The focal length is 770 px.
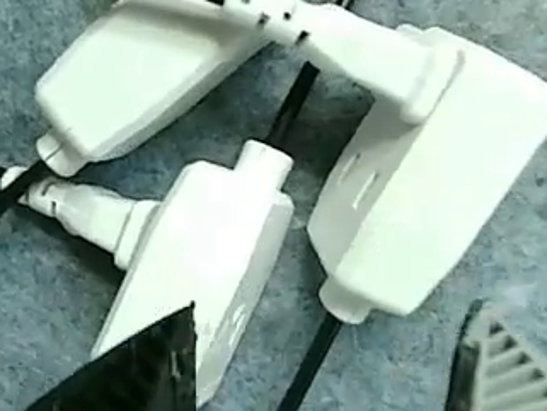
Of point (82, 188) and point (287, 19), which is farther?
point (82, 188)

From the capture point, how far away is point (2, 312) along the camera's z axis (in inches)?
6.53

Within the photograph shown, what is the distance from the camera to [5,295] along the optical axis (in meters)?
0.165

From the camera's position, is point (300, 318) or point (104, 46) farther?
point (300, 318)

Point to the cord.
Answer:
[87,214]

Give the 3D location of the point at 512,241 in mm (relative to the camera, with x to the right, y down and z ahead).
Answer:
(48, 7, 159)

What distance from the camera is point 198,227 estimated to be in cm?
13.4

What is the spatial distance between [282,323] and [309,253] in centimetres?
1.6

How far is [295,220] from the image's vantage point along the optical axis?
158 millimetres

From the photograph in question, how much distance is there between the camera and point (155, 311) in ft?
0.443

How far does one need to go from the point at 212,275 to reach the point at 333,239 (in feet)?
0.076

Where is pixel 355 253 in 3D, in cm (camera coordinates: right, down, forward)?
(1.4, 0.8, 13.2)

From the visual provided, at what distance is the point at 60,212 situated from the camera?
0.150 meters

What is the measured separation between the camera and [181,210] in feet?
0.441

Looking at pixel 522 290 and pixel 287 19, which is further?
pixel 522 290

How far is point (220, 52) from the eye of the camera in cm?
13.2

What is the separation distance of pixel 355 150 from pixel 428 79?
0.083ft

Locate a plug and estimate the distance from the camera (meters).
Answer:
(203,249), 0.134 meters
